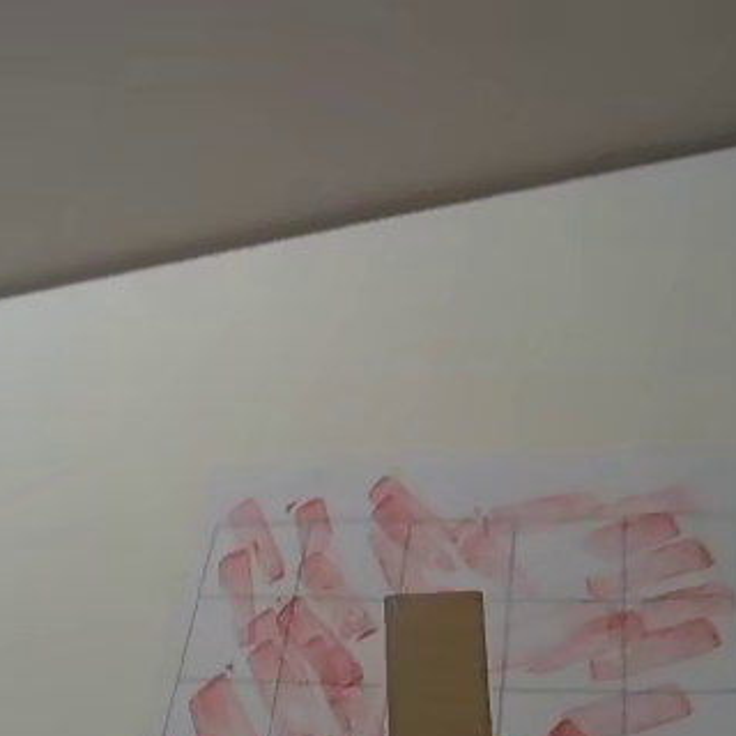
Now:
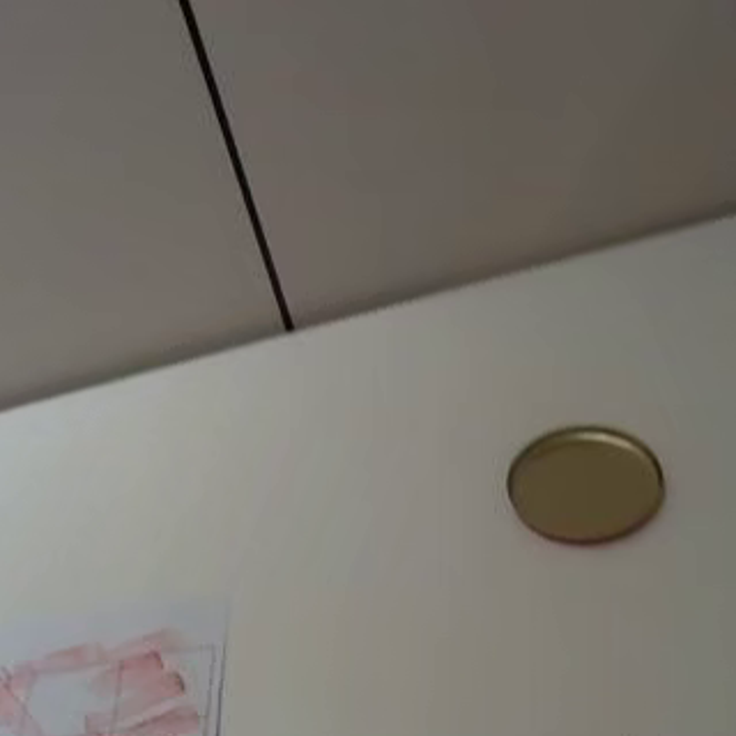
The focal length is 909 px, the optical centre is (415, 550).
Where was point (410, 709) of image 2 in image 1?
out of view
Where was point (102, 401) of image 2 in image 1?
[547, 207]
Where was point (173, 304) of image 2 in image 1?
[648, 92]
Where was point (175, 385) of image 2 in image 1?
[638, 194]
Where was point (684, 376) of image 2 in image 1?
out of view
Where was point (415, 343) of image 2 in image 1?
out of view
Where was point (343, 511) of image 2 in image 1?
out of view
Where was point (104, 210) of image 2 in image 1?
out of view
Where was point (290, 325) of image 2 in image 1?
out of view
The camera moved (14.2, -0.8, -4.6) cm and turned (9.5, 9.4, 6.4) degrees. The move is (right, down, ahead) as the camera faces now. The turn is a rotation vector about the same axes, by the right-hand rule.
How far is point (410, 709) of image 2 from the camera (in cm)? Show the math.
In image 1: out of view, so can't triangulate
Estimated depth ≈ 33.7 cm
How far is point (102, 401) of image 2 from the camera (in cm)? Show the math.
In image 1: (547, 207)
Lens distortion: small
Corrected for the turn = (547, 207) rotated by (-9.5, -9.4, -6.4) degrees = (366, 369)
Parallax in x = 366 − 102 = 264 px
Pixels from centre = 366 − 415 = -49 px
Depth = (focal length × move right − pixels from centre × move ahead) ÷ parallax = (909 × 14.2 − (-49) × (-4.6)) ÷ 264 = (12907.8 − 225.4) ÷ 264 = 12682.4 ÷ 264 = 48.0 cm
